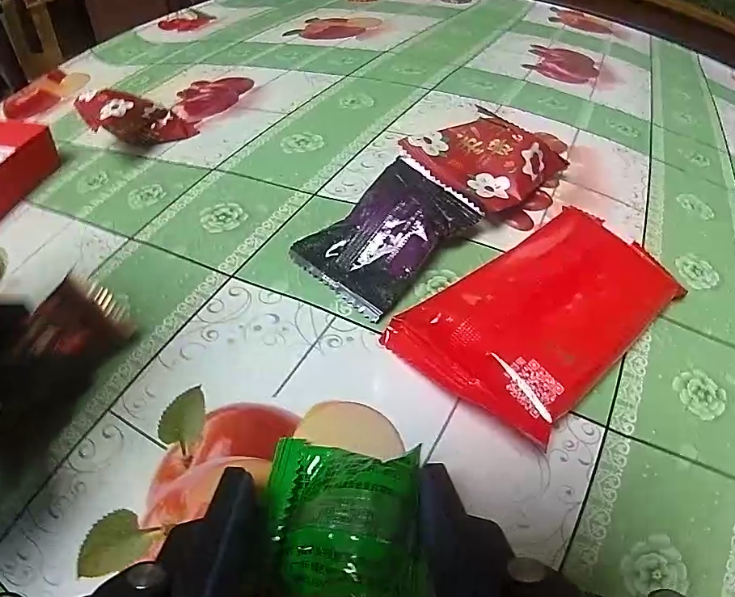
Q: In this picture, how far from the camera is the green packet at [347, 515] in cm?
A: The green packet at [347, 515] sits 10.0 centimeters from the camera.
Q: Please compute the straight-line distance between the green packet at [347, 515] and the surface at [429, 378]. (in cm)
A: Measured in 3D, the distance from the green packet at [347, 515] to the surface at [429, 378] is 5.9 centimeters.
Q: How far back from the lens is the surface at [697, 296] in cm?
A: From the viewpoint of this photo, the surface at [697, 296] is 17.4 centimeters away.
